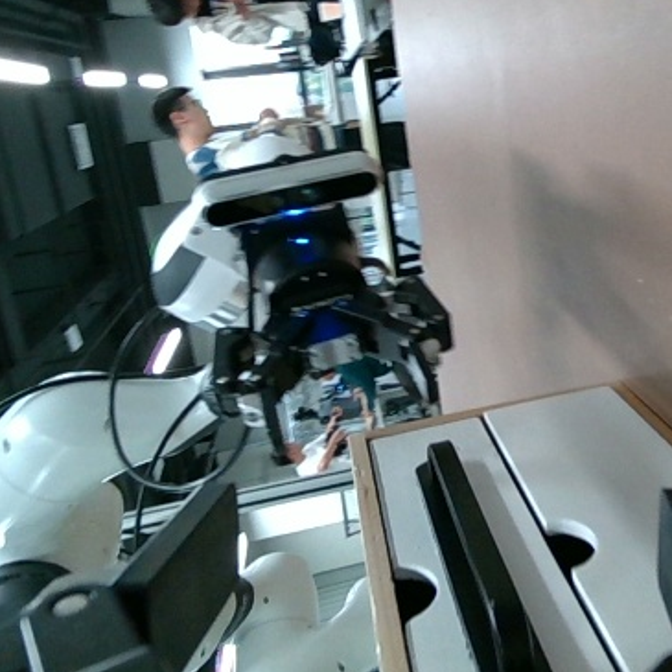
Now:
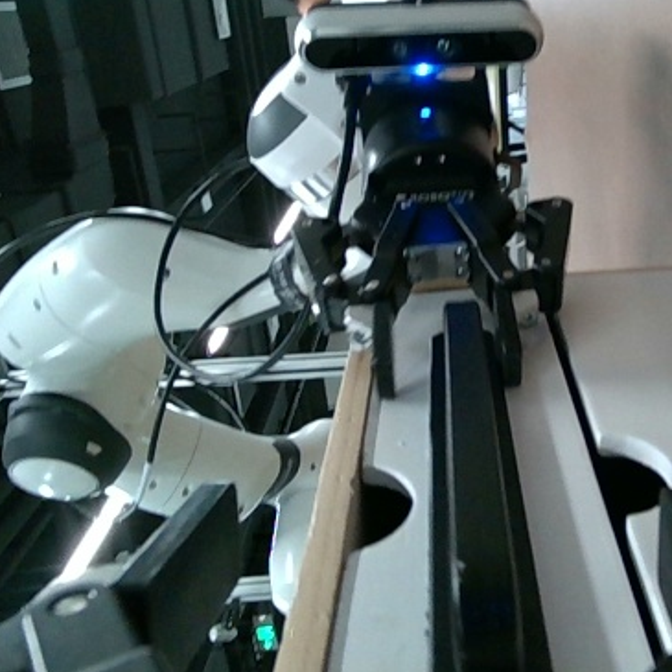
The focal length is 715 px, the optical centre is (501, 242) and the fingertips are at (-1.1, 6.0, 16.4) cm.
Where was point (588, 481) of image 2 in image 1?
[544, 551]
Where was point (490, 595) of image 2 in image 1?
[511, 614]
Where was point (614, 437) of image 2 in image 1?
[553, 521]
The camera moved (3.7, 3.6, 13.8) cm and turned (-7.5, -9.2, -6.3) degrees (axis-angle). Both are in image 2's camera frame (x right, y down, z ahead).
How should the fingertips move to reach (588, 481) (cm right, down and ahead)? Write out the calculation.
Same point in image 1: (544, 551)
Lens distortion: small
Without the rotation = (544, 551) rotated by (7.5, 9.2, 6.3) degrees = (628, 459)
Disparity in x = 628 - 588 = 40 px
Pixels from centre = 628 - 501 = 127 px
Depth = (focal length * move right - pixels from centre * move ahead) / disparity = (715 * 3.7 - 127 * 13.8) / 40 = (2645.5 - 1752.6) / 40 = 892.9 / 40 = 22.3 cm
Right of the camera = (x - centre x) * depth / focal length = (588 - 501) * 22.3 / 715 = 2.7 cm
Down from the camera = (y - centre y) * depth / focal length = (481 - 242) * 22.3 / 715 = 7.5 cm
Offset = (right, down, depth) - fingertips = (2.7, 7.5, 22.3) - (-1.1, 6.0, 16.4) = (3.8, 1.5, 5.9) cm
Between the fingers? no
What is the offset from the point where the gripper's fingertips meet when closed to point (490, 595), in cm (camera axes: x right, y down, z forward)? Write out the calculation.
Same point in image 1: (511, 614)
Lens distortion: small
Without the rotation = (511, 614) rotated by (7.5, 9.2, 6.3) degrees = (589, 510)
Disparity in x = 589 - 490 = 99 px
Pixels from centre = 589 - 501 = 88 px
Depth = (focal length * move right - pixels from centre * move ahead) / disparity = (715 * 3.7 - 88 * 13.8) / 99 = (2645.5 - 1214.4) / 99 = 1431.1 / 99 = 14.5 cm
Right of the camera = (x - centre x) * depth / focal length = (490 - 501) * 14.5 / 715 = -0.2 cm
Down from the camera = (y - centre y) * depth / focal length = (595 - 242) * 14.5 / 715 = 7.2 cm
Offset = (right, down, depth) - fingertips = (-0.2, 7.2, 14.5) - (-1.1, 6.0, 16.4) = (0.9, 1.2, -1.9) cm
Between the fingers? maybe
